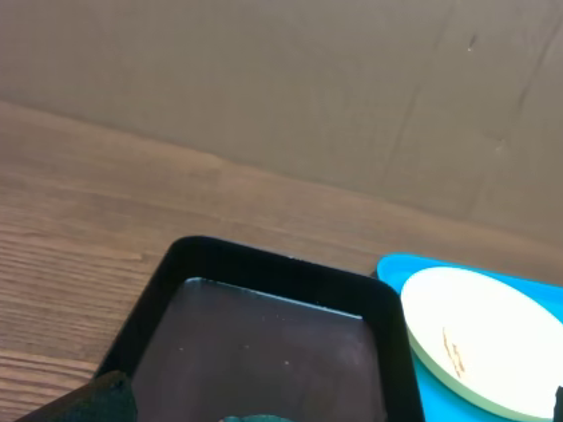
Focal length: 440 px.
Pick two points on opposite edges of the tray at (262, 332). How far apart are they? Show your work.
Physical size ≈ 19.7 cm
Edges: (104, 359), (409, 359)
Apparent size = 409 - 104 = 305 px
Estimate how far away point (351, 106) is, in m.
0.578
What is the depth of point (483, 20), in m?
0.539
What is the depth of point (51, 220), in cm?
37.3
